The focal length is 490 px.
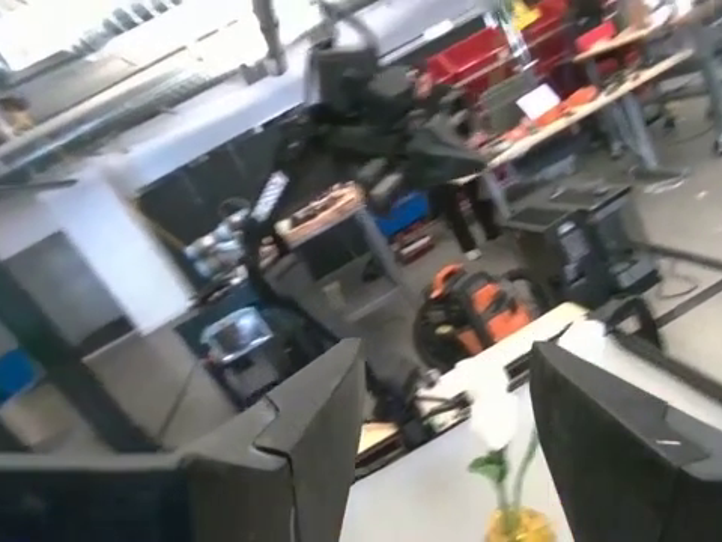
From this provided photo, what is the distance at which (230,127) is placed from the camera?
449.2 cm

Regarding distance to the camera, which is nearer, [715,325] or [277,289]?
[277,289]

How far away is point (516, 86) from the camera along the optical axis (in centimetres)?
346.8

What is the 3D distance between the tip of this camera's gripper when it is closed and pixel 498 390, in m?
0.258

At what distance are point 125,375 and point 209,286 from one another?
8.432 ft

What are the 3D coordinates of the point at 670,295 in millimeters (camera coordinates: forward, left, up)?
(2149, -1451, -117)

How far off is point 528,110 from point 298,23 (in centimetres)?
223.6

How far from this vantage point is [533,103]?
10.855ft

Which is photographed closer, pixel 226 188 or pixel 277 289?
pixel 277 289

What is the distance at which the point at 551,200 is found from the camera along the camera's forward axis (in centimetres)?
254.4

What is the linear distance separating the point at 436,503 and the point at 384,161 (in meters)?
0.467

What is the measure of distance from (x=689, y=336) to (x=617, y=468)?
7.291 ft

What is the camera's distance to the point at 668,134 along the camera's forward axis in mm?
3918

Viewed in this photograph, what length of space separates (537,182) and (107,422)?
3.375m

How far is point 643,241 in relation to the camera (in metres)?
2.301

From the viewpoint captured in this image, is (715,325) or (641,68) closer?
(715,325)

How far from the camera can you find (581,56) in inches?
151.02

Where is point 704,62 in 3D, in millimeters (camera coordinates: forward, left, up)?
(3061, -2316, 1409)

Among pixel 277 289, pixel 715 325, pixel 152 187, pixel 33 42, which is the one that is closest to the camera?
pixel 277 289

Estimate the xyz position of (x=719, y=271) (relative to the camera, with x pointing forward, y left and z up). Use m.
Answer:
(2.100, -1.665, -0.003)

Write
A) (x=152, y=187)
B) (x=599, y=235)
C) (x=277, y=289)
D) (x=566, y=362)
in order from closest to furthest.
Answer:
(x=566, y=362), (x=277, y=289), (x=599, y=235), (x=152, y=187)

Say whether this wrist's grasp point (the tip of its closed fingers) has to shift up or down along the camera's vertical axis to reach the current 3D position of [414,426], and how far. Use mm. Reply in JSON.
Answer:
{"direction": "down", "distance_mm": 234}

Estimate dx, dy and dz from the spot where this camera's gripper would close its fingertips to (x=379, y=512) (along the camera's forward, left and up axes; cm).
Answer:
(59.8, -0.8, -33.3)

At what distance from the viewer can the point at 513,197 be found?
139.75 inches

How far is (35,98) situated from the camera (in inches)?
156.92

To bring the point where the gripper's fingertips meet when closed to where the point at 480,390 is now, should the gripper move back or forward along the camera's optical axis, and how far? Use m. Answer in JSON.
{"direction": "forward", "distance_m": 0.239}

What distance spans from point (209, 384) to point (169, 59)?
8.675ft
